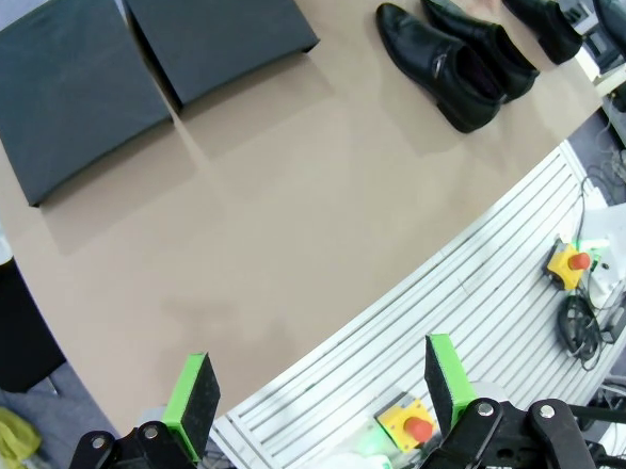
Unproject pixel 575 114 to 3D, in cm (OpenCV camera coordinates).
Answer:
(58.2, -27.2, 69.5)

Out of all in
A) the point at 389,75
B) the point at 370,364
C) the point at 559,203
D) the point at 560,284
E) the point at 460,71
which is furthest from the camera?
the point at 559,203

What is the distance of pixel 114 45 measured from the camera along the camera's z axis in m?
0.41

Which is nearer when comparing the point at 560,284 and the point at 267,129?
the point at 267,129

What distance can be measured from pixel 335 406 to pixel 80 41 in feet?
2.23

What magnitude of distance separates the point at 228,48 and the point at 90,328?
0.41 meters

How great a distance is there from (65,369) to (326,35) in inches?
54.24

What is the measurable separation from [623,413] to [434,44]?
681mm

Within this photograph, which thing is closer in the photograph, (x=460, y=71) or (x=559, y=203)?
(x=460, y=71)

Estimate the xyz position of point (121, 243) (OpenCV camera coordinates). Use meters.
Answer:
(-0.249, 0.011, 0.460)

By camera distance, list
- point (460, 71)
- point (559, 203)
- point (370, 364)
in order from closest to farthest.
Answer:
point (460, 71) < point (370, 364) < point (559, 203)

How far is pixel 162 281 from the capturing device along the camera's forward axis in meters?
0.47

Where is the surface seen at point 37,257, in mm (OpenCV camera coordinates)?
(-372, 28, 430)

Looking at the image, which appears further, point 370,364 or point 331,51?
point 370,364

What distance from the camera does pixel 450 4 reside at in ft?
2.01

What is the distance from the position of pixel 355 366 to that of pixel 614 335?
0.69 m

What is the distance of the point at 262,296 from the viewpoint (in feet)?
1.61

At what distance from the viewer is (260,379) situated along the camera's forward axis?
0.47m

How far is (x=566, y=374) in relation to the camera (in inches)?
28.75

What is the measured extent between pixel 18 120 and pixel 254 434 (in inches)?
23.19

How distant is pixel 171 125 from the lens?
50.0 centimetres

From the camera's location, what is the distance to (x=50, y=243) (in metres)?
0.44

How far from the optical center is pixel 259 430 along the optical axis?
587 mm
